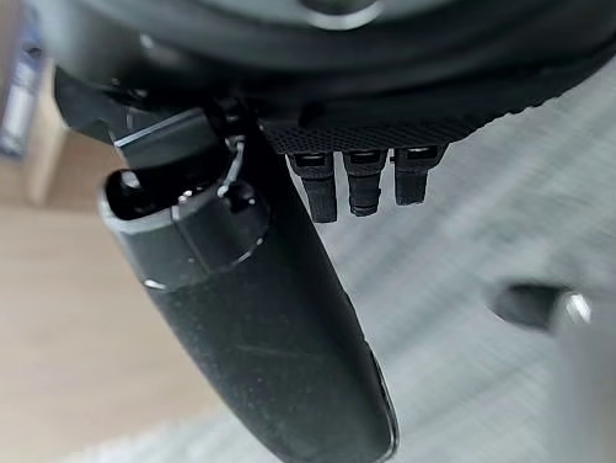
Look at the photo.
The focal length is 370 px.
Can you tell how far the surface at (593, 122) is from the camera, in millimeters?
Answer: 511 millimeters
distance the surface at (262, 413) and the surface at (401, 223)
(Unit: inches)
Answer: 25.2 inches
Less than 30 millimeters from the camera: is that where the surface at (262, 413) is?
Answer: no
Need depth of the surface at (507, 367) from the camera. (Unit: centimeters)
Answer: 55.6 centimeters
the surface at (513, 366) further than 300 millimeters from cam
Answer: yes
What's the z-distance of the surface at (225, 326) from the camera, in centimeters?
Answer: 6.1 centimeters
